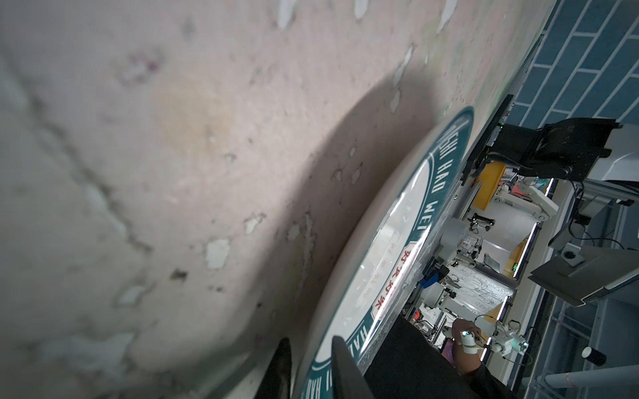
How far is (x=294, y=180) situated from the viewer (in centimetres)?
5.9

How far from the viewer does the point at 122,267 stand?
3.7 cm

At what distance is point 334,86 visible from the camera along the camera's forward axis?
0.057m

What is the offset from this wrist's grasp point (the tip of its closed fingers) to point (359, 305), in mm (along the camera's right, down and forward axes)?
(35, 7, 65)

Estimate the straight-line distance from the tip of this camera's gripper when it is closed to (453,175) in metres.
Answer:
0.145

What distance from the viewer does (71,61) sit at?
2.5 cm

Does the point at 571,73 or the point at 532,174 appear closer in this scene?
the point at 532,174

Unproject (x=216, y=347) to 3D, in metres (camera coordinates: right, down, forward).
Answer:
(-0.027, 0.035, 0.064)

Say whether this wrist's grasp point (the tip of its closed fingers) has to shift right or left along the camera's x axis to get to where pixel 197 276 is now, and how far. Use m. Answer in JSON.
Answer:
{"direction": "left", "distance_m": 0.024}

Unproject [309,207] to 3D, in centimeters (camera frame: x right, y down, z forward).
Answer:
(-0.1, -0.3, 7.0)

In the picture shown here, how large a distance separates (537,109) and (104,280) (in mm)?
907

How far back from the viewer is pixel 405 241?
0.184 meters

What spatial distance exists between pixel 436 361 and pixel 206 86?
3.310 ft

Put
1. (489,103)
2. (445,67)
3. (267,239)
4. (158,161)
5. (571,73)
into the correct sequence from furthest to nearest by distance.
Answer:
(571,73) → (489,103) → (445,67) → (267,239) → (158,161)

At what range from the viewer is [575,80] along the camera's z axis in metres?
0.529

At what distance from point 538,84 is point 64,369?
89.2cm

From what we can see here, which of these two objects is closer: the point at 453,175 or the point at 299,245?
the point at 299,245

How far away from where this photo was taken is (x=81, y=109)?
0.027 metres

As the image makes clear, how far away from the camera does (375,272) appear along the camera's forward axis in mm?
165

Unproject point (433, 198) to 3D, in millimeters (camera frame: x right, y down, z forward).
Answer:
(92, -14, 168)

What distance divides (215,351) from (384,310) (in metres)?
0.179

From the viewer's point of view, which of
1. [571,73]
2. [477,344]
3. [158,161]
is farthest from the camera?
[477,344]

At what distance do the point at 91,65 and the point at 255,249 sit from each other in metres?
0.043

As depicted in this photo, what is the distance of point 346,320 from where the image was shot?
0.472 feet

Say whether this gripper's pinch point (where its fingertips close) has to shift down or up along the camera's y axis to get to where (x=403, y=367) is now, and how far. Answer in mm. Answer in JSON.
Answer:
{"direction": "down", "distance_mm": 409}

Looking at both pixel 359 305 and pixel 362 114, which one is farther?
pixel 359 305

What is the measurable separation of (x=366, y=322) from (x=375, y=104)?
160mm
